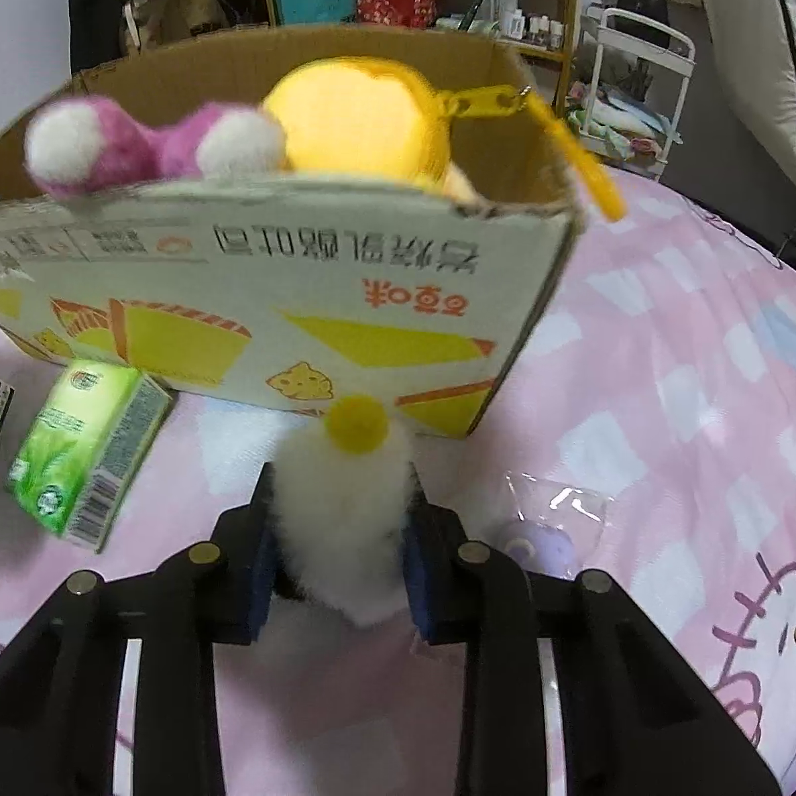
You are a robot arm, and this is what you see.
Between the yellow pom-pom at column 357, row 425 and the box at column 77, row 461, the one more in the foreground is the yellow pom-pom.
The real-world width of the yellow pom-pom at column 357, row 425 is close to 1.6cm.
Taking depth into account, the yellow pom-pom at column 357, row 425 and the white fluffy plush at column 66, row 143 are 9.7cm apart.
